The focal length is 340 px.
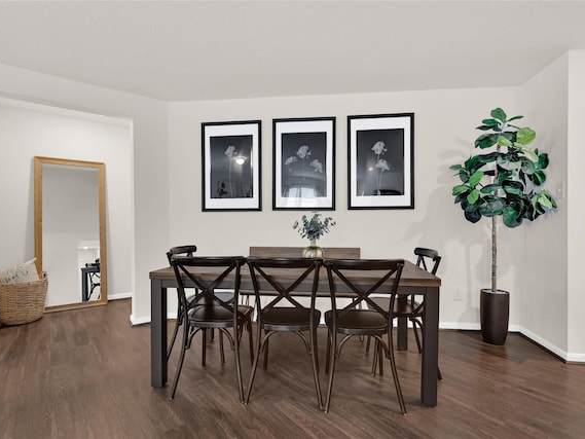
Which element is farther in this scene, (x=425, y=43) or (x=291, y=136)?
(x=291, y=136)

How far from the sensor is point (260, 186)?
3980 mm

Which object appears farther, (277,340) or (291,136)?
(291,136)

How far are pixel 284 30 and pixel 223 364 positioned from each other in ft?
8.64

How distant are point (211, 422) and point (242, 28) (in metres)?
2.64

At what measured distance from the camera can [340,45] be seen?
276cm

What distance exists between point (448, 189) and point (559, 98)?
3.96 ft

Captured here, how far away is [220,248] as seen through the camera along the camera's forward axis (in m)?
4.08

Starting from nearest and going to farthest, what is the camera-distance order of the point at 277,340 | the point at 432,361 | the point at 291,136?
1. the point at 432,361
2. the point at 277,340
3. the point at 291,136

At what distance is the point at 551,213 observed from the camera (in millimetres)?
3047

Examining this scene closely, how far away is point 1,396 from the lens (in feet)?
7.49

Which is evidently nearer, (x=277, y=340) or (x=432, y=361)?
(x=432, y=361)

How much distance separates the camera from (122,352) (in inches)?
119

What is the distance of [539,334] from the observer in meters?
3.20

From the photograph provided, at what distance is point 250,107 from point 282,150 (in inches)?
25.4

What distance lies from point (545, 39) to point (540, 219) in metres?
1.56

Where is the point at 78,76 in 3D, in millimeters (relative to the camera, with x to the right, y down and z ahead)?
(-2088, -1396, 3371)

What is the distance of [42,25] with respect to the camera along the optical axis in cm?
250

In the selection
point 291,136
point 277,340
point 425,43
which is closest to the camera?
point 425,43

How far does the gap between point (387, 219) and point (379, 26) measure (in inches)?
76.4

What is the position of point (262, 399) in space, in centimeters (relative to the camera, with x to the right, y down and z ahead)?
(-19, 117, 222)

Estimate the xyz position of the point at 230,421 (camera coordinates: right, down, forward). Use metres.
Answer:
(-0.36, 1.17, 1.99)

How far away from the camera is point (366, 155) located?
376 cm
